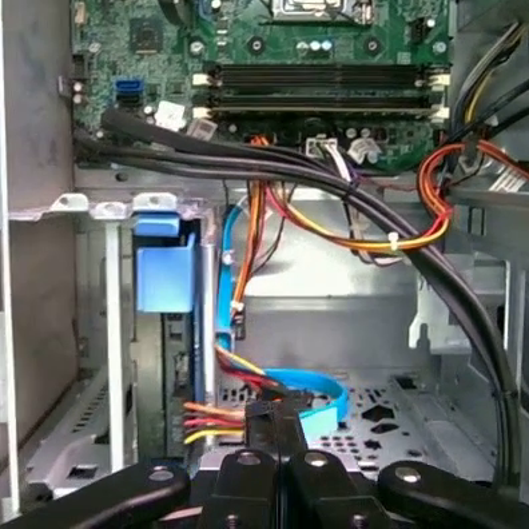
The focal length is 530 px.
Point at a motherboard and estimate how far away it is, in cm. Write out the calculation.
Pixel: (242, 14)
Edge pixels: (72, 30), (448, 30)
Span in pixels = 448 - 72 = 376 px
Actual span ≈ 24.3 cm
Depth = focal length · actual span / span in pixels = 530 · 24.3 / 376 = 34.3 cm
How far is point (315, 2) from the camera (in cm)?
33.2
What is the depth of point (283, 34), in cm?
34.1
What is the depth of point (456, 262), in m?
0.311
